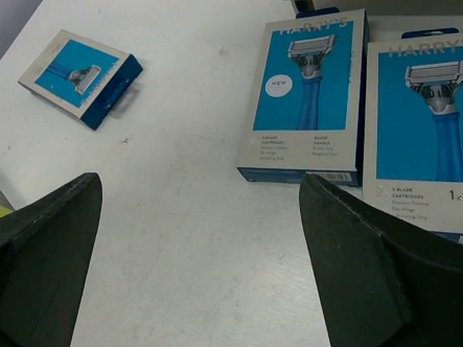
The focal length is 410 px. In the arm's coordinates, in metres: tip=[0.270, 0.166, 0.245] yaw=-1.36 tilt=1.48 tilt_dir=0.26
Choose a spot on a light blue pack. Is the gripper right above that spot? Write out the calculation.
Light blue pack: at (303, 130)
Spot straight below the gripper: (329, 303)
Error right in the image ~ 0.007 m, after correcting for the viewing angle (in raw pixels, the point is left of the landing spot)
Error up in the image ~ 0.148 m
Image right, in the arm's axes = (cos(yaw), sin(yaw)) = (cos(-1.36), sin(-1.36)) = (0.209, -0.978)
Image up, in the arm's axes = (-sin(yaw), cos(yaw)) = (0.978, 0.209)
Move = error right * image right + error up * image up = 0.007 * (0.209, -0.978) + 0.148 * (0.978, 0.209) = (0.146, 0.024) m
Goal = tip + move = (0.270, 0.166) + (0.146, 0.024) = (0.416, 0.190) m
Length of the move = sqrt(0.146**2 + 0.024**2) = 0.148 m
Lined up (within 0.02 m)? 0.148 >= 0.02, so no
